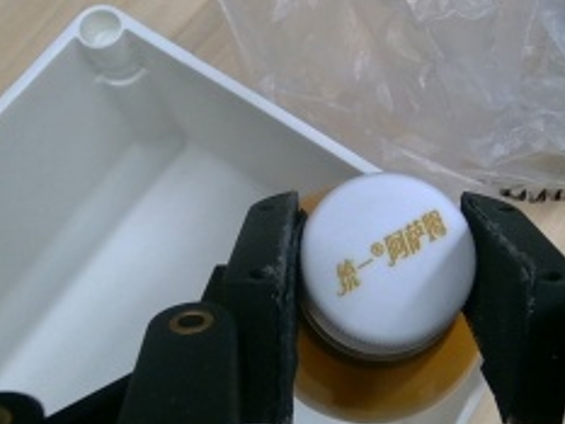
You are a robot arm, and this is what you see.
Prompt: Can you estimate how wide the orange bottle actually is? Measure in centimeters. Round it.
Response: 3

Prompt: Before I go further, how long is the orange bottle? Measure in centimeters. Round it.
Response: 5

